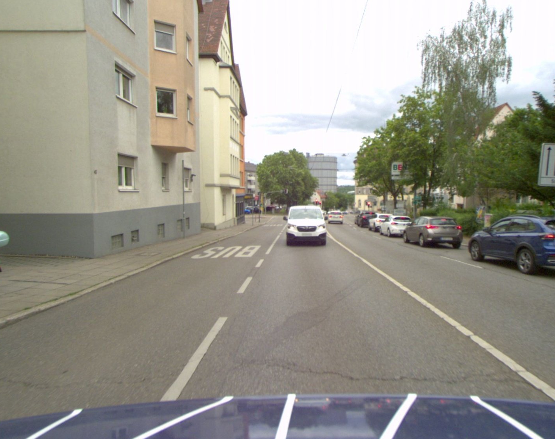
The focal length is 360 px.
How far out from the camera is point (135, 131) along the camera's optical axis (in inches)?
556

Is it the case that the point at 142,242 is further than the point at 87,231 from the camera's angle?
Yes

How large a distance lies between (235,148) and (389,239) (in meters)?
17.1

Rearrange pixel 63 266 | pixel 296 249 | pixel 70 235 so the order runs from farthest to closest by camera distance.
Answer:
pixel 296 249
pixel 70 235
pixel 63 266

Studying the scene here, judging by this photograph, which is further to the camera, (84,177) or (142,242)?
(142,242)

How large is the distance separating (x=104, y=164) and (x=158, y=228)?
531cm

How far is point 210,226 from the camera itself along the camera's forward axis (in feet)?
94.8

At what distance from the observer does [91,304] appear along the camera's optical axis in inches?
274

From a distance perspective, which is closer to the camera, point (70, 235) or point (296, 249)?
point (70, 235)

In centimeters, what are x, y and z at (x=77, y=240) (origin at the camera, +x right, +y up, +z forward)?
(-618, -65, 1130)

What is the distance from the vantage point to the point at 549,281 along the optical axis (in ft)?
30.6

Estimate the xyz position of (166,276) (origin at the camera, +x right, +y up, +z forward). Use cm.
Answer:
(-296, -152, 968)

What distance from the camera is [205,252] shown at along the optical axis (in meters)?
15.2

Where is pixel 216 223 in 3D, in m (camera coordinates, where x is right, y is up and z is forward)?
(-4.86, -0.32, 29.01)

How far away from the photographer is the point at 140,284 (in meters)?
8.77

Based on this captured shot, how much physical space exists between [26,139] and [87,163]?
6.45 ft

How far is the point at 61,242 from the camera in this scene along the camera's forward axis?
1135cm

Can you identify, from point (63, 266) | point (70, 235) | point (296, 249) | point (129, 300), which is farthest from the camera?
point (296, 249)

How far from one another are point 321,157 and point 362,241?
17.6 meters

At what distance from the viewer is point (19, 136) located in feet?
36.5

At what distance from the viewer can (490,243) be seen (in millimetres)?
10555

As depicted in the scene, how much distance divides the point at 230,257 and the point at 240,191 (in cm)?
2962

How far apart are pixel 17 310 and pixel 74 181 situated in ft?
19.1
